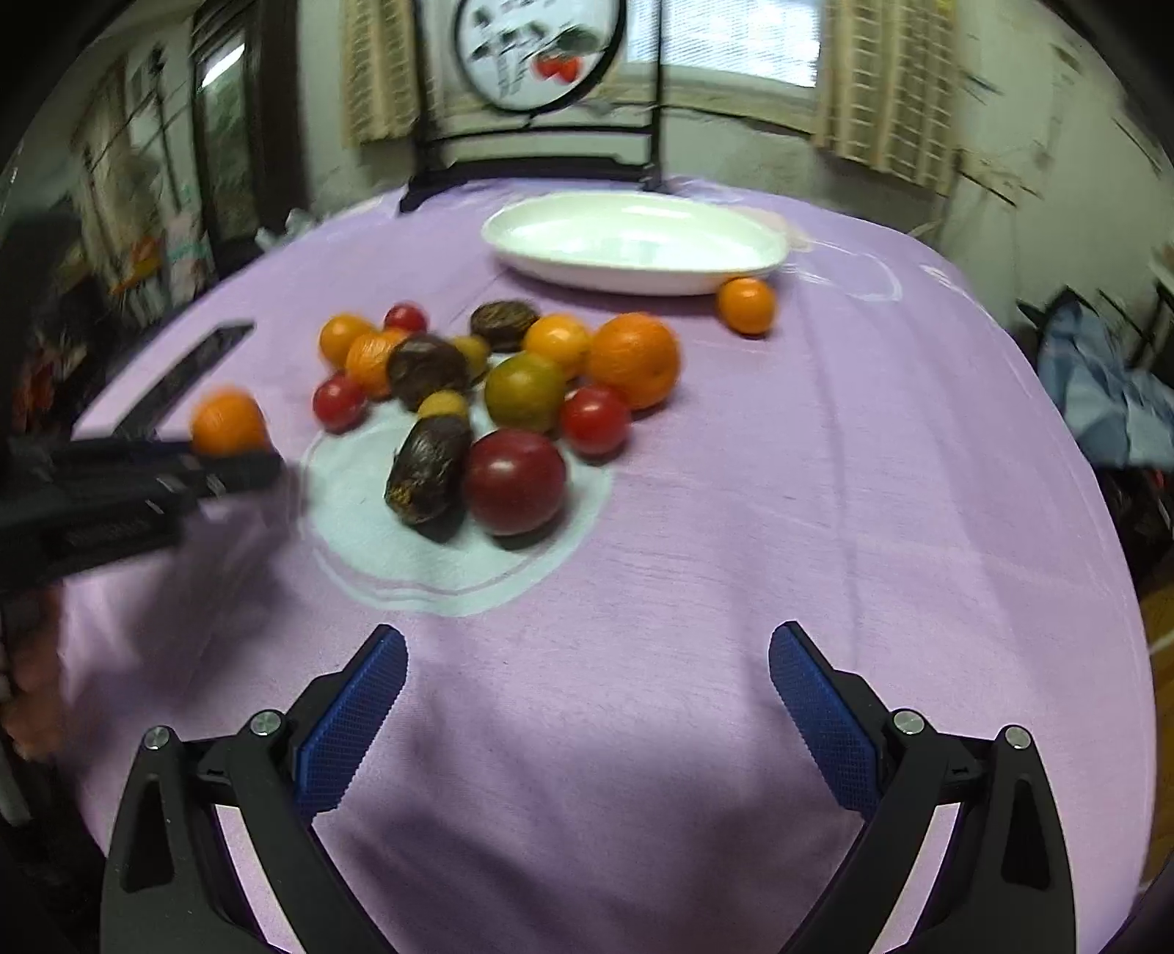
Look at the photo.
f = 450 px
Jaw opening for the dark red tomato at [515, 475]? [centimetres] Number only. 3.5
Need the closer of the white oval plate at [633, 243] and the lilac printed cloth at [588, 770] to the camera. lilac printed cloth
Can you tell me whether the dark red tomato at [515, 475] or the small yellow fruit at [446, 398] is closer to the camera? dark red tomato
How much is the distance from the dark red tomato at [515, 475] to the lilac printed cloth at [588, 770]? [centimetres] Number only. 9.6
